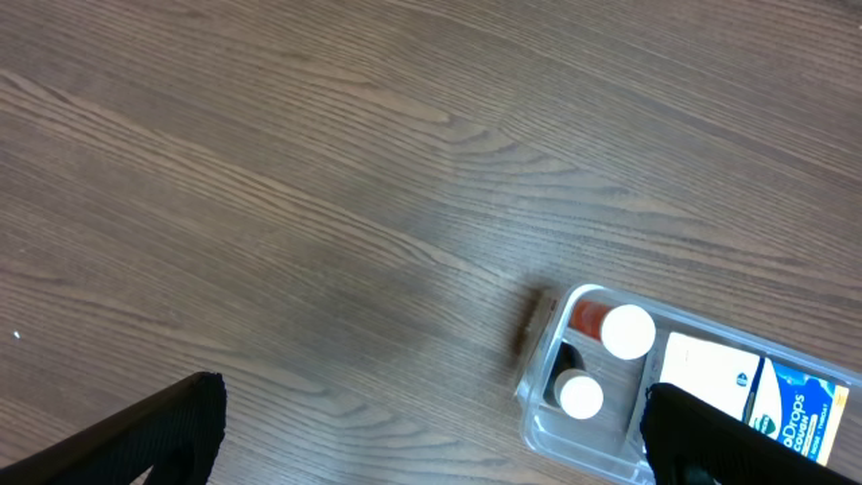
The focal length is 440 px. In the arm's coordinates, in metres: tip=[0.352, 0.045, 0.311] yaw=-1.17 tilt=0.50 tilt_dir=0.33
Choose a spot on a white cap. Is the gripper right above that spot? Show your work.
White cap: at (626, 324)
Where the gripper would land: (418, 293)
Gap right in the image: about 0.131 m
Gap up in the image: about -0.009 m
Image right, in the arm's axes = (cos(yaw), sin(yaw)) = (cos(-1.17), sin(-1.17)) = (0.390, -0.921)
Image up, in the arm's axes = (-sin(yaw), cos(yaw)) = (0.921, 0.390)
Move = gap right * image right + gap up * image up = 0.131 * (0.390, -0.921) + (-0.009) * (0.921, 0.390) = (0.043, -0.124) m
New position = tip + move = (0.352, 0.045) + (0.043, -0.124) = (0.395, -0.079) m
Length of the move = sqrt(0.043^2 + (-0.124)^2) = 0.131 m
Lined up (within 0.02 m)? 0.131 >= 0.02, so no
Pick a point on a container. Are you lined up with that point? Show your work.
Container: at (597, 443)
Where the gripper would land: (418, 293)
Gap right in the image: about 0.169 m
Gap up in the image: about -0.141 m
Image right, in the arm's axes = (cos(yaw), sin(yaw)) = (cos(-1.17), sin(-1.17)) = (0.390, -0.921)
Image up, in the arm's axes = (-sin(yaw), cos(yaw)) = (0.921, 0.390)
Move = gap right * image right + gap up * image up = 0.169 * (0.390, -0.921) + (-0.141) * (0.921, 0.390) = (-0.064, -0.211) m
New position = tip + move = (0.352, 0.045) + (-0.064, -0.211) = (0.288, -0.166) m
Length of the move = sqrt((-0.064)^2 + (-0.211)^2) = 0.220 m
Lined up (within 0.02 m)? 0.220 >= 0.02, so no
